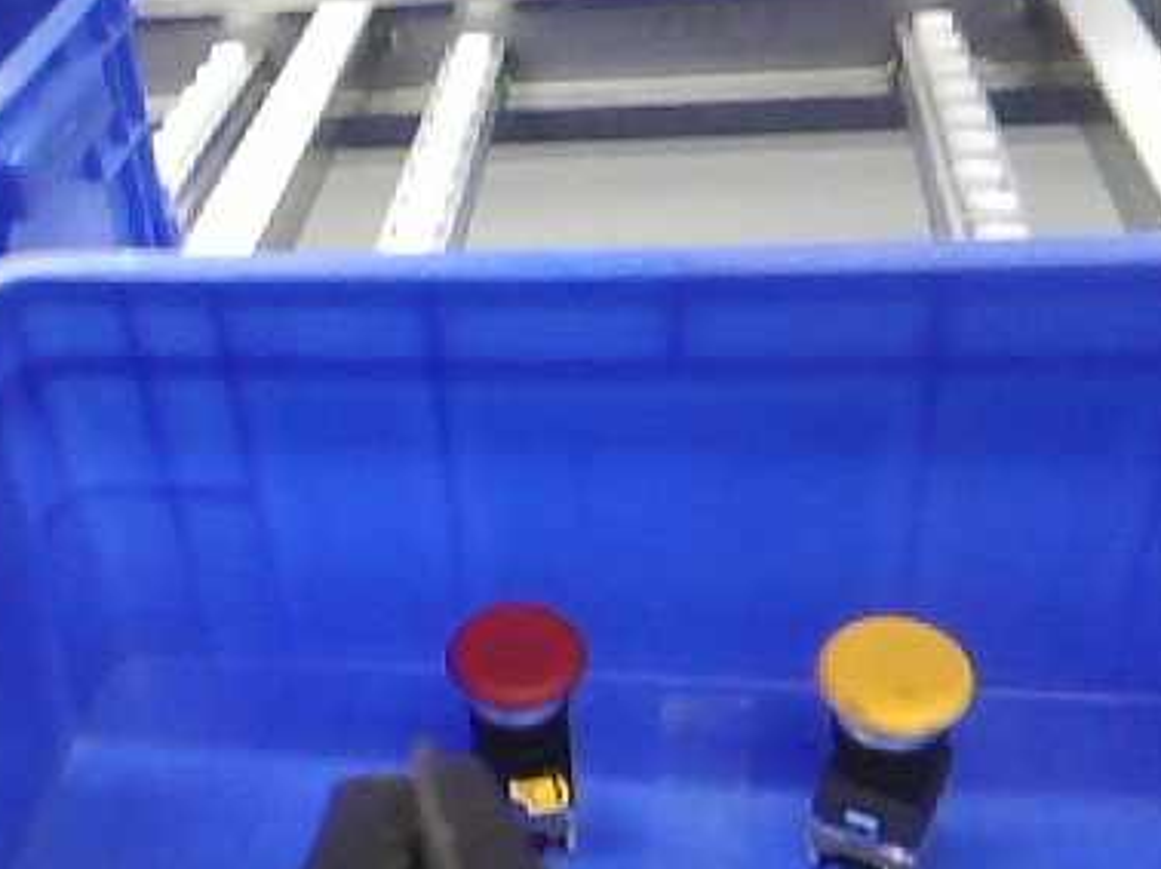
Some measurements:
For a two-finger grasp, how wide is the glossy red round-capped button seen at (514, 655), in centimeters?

3.9 cm

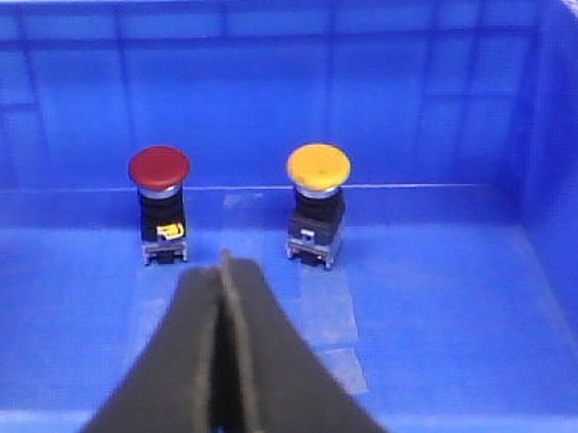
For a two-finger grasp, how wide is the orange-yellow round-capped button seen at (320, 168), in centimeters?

3.7 cm

